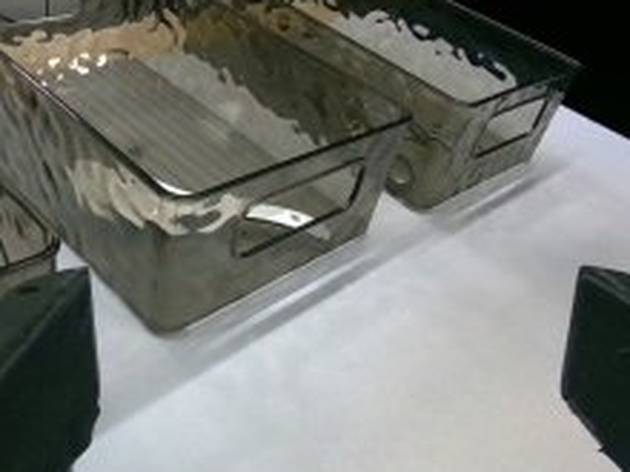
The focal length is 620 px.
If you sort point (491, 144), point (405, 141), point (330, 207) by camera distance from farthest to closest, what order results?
point (491, 144), point (405, 141), point (330, 207)

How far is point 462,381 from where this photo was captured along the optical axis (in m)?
0.290

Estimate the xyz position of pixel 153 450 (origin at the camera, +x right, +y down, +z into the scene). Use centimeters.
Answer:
(-6.0, 8.0, 22.6)

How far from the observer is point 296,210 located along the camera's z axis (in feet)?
1.128

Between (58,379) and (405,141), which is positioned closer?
(58,379)

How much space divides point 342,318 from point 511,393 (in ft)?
0.281

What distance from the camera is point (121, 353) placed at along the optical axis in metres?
0.257

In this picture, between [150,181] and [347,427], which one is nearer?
[150,181]

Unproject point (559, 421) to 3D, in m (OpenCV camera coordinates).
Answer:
(0.111, 0.085, 0.285)

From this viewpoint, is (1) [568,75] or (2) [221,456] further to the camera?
(1) [568,75]

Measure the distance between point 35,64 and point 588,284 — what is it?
42.7cm

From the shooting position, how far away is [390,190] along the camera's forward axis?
401mm

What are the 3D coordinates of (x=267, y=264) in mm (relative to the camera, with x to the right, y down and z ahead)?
(-23, 14, 294)

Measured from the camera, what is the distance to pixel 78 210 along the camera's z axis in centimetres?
27.5

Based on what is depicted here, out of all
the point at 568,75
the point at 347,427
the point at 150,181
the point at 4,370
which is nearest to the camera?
the point at 4,370

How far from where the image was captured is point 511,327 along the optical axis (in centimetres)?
32.9

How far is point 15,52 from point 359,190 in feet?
0.867

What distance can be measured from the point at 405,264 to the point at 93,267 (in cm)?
16.7

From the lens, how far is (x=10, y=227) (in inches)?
8.46

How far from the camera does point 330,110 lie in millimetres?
356

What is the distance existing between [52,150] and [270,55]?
0.498 feet

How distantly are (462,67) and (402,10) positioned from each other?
0.074 metres

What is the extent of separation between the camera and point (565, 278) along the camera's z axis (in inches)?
14.78
